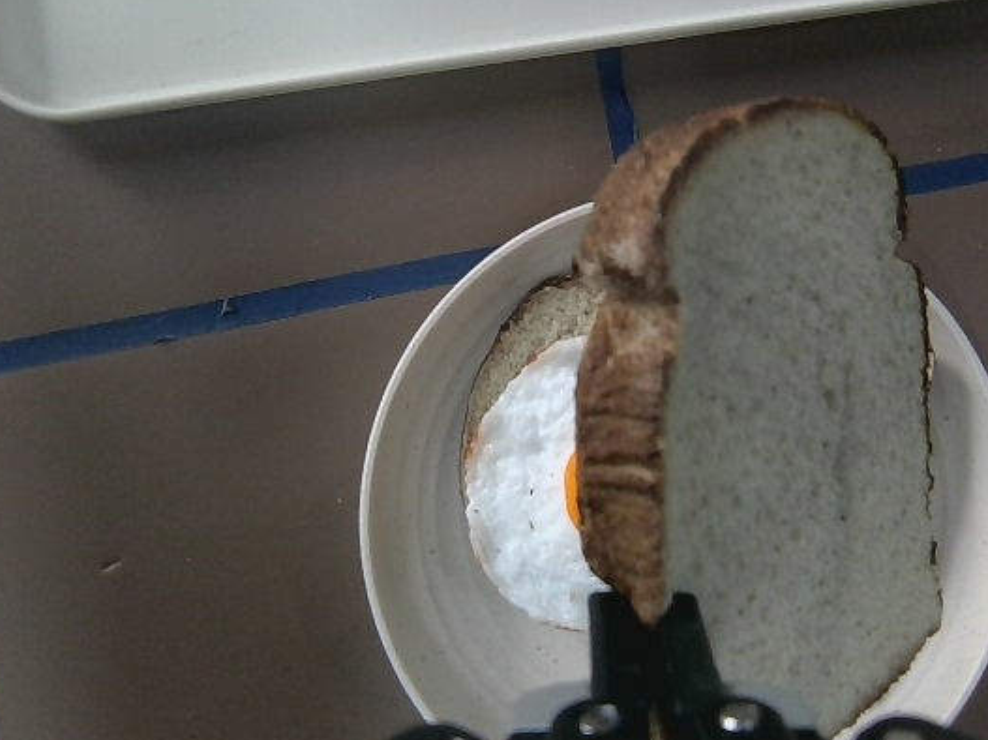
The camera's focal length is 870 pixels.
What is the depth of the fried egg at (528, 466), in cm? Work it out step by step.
Real size ~ 7.4 cm
Endpoints: (522, 372), (539, 620)
Size in pixels = sqrt((539 - 522)**2 + (620 - 372)**2) = 249 px
Depth = focal length * real size / size in pixels = 870 * 7.4 / 249 = 25.9 cm
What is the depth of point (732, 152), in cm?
14.3
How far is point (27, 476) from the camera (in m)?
0.280
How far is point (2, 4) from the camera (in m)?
0.283
